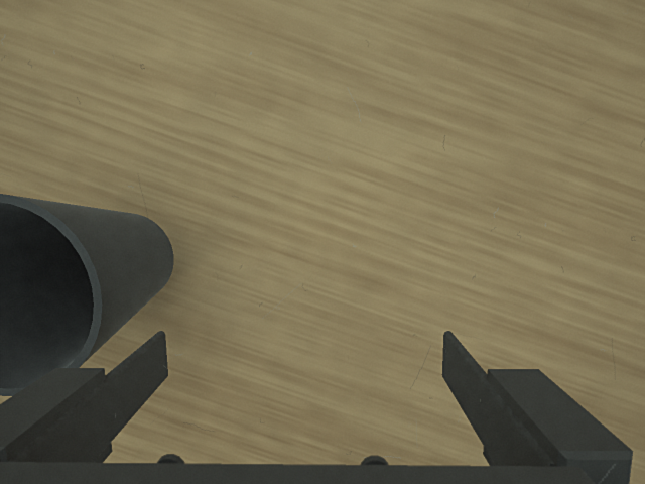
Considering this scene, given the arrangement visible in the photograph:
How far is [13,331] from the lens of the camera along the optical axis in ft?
0.533

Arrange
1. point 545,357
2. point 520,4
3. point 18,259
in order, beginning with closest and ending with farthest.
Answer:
point 18,259 → point 520,4 → point 545,357

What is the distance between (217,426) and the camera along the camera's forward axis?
0.752ft

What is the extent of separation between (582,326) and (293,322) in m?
0.165

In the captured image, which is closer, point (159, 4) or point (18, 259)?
point (18, 259)

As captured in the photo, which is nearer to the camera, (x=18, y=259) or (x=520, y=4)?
(x=18, y=259)

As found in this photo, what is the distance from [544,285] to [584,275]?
2.2 cm

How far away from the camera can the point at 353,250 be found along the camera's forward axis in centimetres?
21.3

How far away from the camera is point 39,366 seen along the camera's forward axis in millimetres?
150

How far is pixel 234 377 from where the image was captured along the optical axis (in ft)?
0.738

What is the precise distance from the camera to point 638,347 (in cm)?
21.6

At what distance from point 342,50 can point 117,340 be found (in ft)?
0.686

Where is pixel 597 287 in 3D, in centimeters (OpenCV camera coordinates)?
(15.5, 2.6, 21.2)

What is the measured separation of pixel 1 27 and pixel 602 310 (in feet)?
1.202

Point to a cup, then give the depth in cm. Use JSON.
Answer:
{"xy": [61, 283], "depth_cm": 19.6}

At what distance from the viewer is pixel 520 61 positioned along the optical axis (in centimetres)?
19.8

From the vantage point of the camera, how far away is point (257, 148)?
0.208 m

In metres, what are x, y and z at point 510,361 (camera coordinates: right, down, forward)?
(0.109, 0.069, 0.219)
